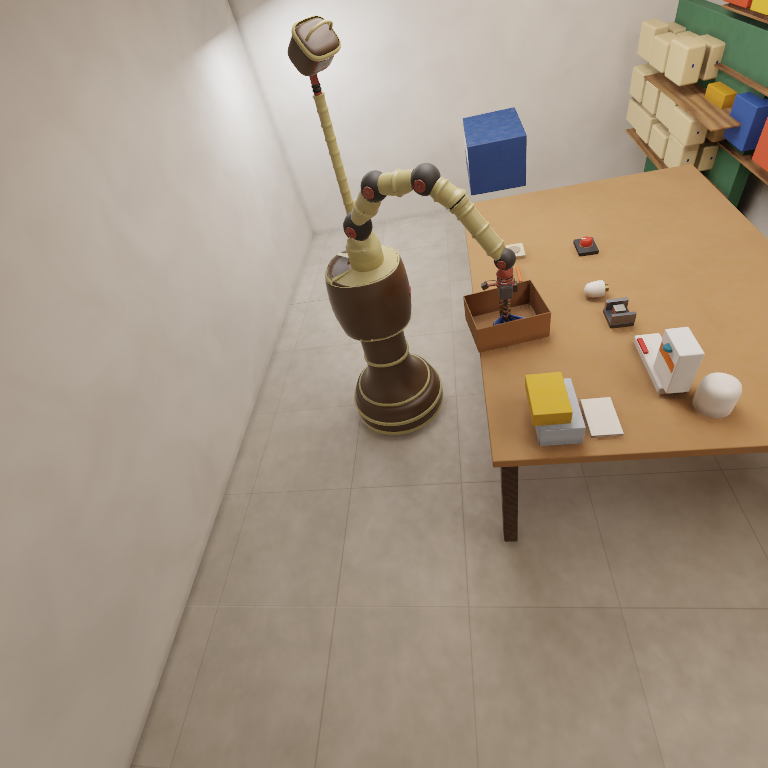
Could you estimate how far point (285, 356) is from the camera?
130.17 inches

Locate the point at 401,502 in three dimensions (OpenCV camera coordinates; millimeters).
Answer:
(91, 618, 2283)

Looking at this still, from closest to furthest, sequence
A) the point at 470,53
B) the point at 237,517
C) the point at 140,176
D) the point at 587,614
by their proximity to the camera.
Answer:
the point at 587,614
the point at 140,176
the point at 237,517
the point at 470,53

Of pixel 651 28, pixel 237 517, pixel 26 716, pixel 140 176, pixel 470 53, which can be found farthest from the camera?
pixel 470 53

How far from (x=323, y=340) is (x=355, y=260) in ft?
4.734

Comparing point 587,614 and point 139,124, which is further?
point 139,124

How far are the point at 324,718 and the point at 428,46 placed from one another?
4.249 metres

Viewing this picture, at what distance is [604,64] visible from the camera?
3345 millimetres

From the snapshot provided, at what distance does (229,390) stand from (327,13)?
9.422ft

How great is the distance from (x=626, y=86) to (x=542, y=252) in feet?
7.632

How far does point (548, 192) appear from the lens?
263.4cm

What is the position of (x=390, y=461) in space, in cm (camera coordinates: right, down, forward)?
(3.7, 43.7, 246.9)

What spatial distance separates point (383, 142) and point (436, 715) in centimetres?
404.0

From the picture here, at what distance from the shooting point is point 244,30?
333.7cm

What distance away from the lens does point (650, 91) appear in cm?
292.7

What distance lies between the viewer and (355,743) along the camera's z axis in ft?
5.419

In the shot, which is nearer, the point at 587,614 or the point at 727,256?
the point at 587,614

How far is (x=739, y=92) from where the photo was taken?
7.696ft

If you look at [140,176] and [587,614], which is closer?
[587,614]

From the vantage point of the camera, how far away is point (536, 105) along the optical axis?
3574mm

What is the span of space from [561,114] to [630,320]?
2.752m

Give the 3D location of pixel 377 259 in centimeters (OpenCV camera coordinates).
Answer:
(-2.9, -55.8, 196.0)

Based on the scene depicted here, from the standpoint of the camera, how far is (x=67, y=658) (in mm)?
1547
